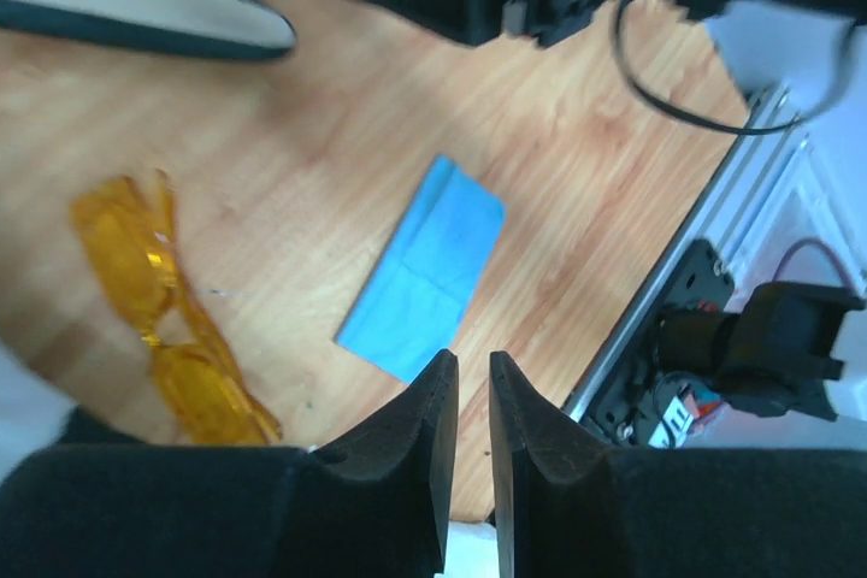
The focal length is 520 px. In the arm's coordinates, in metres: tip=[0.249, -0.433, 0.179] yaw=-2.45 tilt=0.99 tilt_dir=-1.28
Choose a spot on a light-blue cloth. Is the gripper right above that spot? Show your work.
Light-blue cloth: at (405, 318)
Where the gripper would land: (319, 323)
Gap right in the image ≈ 0.053 m
Gap up in the image ≈ 0.003 m
Image right, in the arm's axes = (cos(yaw), sin(yaw)) = (cos(-2.45), sin(-2.45)) = (-0.770, -0.638)
Image up, in the arm's axes = (-sin(yaw), cos(yaw)) = (0.638, -0.770)
Move = gap right * image right + gap up * image up = 0.053 * (-0.770, -0.638) + 0.003 * (0.638, -0.770) = (-0.039, -0.036) m
New position = tip + move = (0.249, -0.433) + (-0.039, -0.036) = (0.210, -0.469) m
Distance to move = sqrt((-0.039)^2 + (-0.036)^2) = 0.053 m
Lined up (within 0.02 m)? 0.053 >= 0.02, so no
